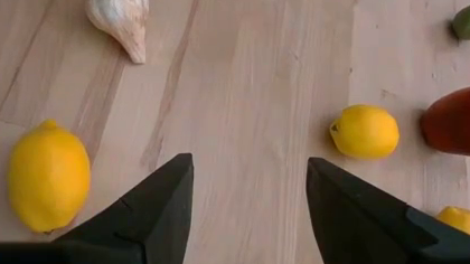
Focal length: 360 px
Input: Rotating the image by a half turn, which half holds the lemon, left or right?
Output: right
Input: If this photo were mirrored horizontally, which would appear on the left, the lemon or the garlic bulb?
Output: the garlic bulb
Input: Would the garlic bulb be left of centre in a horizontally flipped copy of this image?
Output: no
